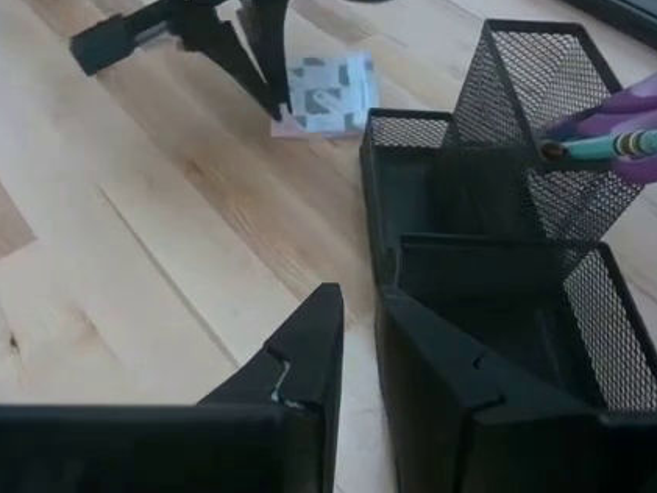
### right or left: where does the organizer at (498, 270) have to go to get to the white patterned packet at (325, 94)?
left

### Going by the picture alone, is the organizer at (498, 270) up or down from the white patterned packet at (325, 94)? One word.
down

### Assess: does a 7 inches forward motion of the gripper take the fingertips past the white patterned packet at (325, 94)? (Y/N)
N

